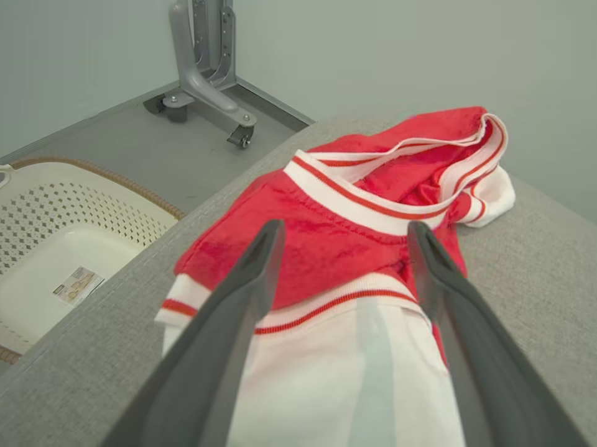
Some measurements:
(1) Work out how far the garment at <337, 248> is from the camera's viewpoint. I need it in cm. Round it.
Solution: ~16 cm
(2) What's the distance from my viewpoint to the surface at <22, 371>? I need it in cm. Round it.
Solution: ~16 cm
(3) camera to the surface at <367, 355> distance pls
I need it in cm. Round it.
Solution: ~12 cm
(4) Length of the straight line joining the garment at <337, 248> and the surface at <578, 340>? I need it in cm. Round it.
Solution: ~19 cm
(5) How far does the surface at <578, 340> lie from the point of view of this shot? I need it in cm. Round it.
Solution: ~19 cm
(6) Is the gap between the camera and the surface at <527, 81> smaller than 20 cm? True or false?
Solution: false
